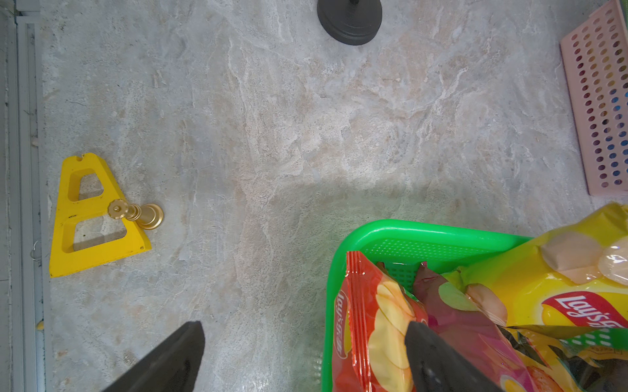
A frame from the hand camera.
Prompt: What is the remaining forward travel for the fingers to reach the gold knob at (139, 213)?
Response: 14.5 cm

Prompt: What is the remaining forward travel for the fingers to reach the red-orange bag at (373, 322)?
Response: 2.8 cm

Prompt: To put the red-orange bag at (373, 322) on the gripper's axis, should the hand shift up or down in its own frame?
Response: Down

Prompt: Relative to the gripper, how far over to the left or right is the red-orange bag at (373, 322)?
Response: Right 4.2 cm

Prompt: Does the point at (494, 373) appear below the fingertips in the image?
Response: Yes

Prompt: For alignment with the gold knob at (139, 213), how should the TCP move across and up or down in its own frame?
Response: Left 17.9 cm; down 2.6 cm

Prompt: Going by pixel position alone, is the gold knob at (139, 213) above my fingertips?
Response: Yes

